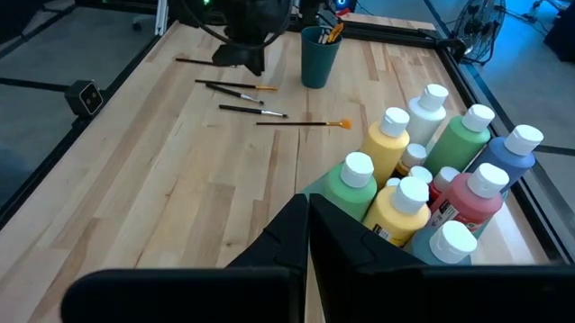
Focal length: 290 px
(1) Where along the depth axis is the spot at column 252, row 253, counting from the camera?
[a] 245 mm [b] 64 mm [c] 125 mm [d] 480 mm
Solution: b
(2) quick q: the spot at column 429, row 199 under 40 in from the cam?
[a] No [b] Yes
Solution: b
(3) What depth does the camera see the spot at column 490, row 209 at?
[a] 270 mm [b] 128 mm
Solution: a
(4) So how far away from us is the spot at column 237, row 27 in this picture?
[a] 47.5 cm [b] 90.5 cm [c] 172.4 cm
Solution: a
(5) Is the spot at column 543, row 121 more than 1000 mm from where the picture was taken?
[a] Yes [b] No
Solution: a
